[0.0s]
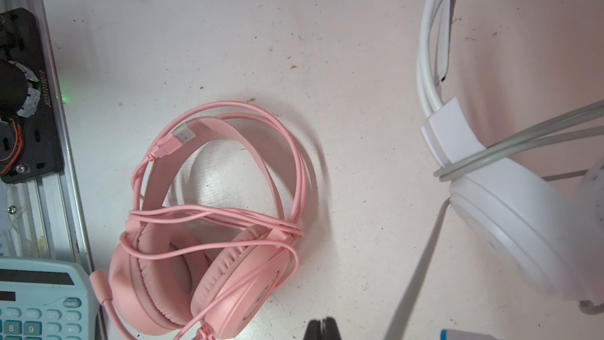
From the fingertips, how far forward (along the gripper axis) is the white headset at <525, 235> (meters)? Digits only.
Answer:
0.041
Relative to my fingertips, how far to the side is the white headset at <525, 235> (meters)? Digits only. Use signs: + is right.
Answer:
+0.103
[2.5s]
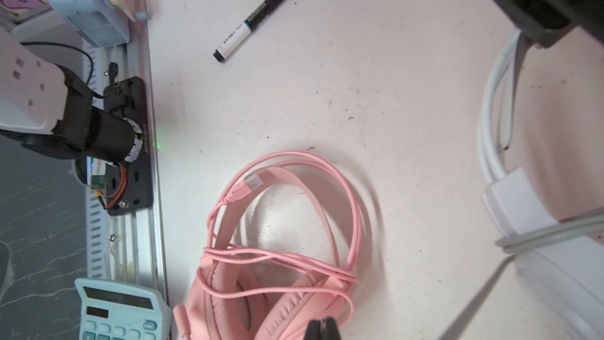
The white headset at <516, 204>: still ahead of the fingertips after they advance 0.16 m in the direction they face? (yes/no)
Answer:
no
